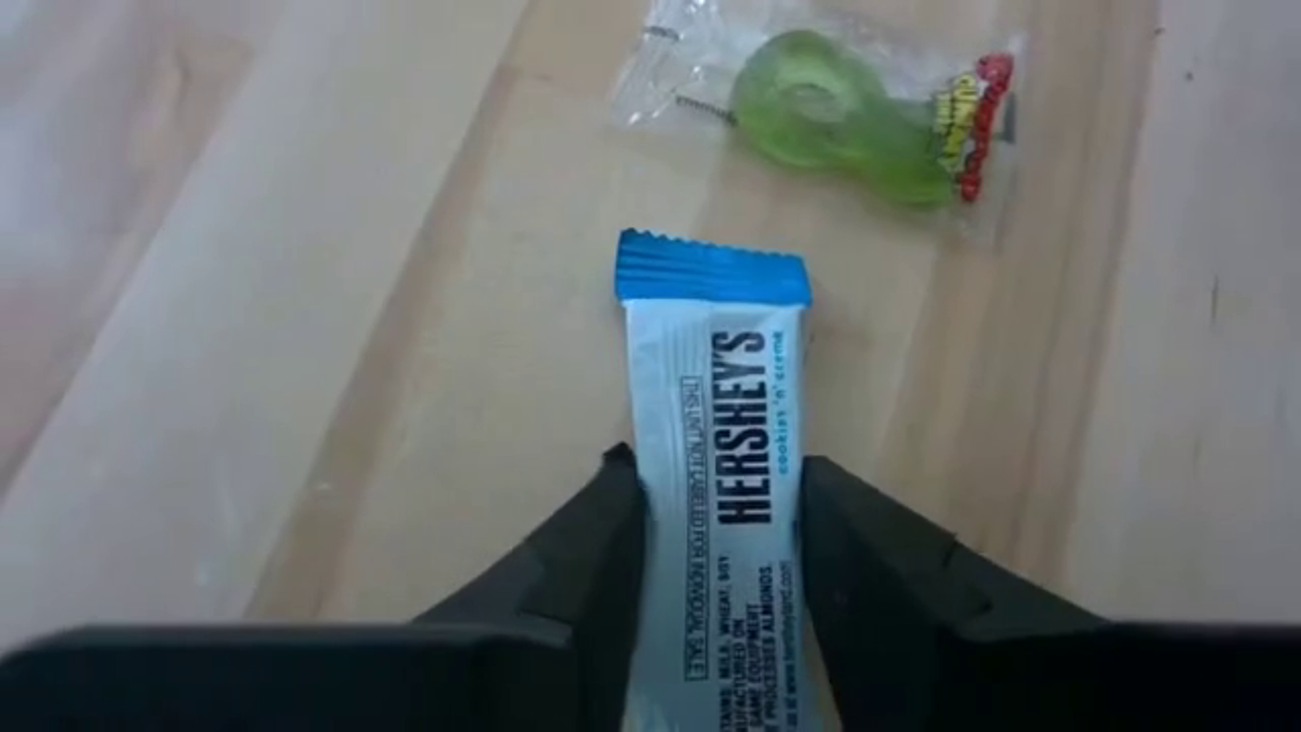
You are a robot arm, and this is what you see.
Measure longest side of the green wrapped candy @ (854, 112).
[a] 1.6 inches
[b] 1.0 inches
a
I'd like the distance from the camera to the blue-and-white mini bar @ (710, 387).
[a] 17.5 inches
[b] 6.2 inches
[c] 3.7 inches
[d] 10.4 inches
c
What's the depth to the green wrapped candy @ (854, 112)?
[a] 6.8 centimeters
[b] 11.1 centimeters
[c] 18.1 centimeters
b
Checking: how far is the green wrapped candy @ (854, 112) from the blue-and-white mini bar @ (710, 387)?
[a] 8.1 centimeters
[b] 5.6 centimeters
b
